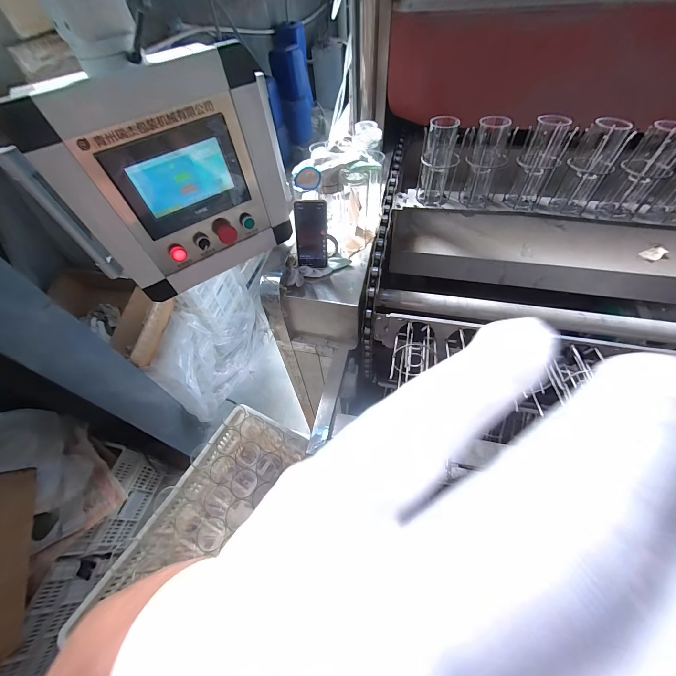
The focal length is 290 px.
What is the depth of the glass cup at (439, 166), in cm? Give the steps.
Edge pixels: (443, 115), (433, 206)
Physical size parallel to the image plane ≈ 23.4 cm
Apparent size = √((443 − 433)² + (206 − 115)²) = 92 px
Depth = focal length × physical size / apparent size = 290 × 23.4 / 92 = 73.8 cm
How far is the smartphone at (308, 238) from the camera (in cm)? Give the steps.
Edge pixels: (309, 199), (312, 268)
Physical size parallel to the image plane ≈ 16.5 cm
Apparent size = √((312 − 309)² + (268 − 199)²) = 69 px
Depth = focal length × physical size / apparent size = 290 × 16.5 / 69 = 69.3 cm
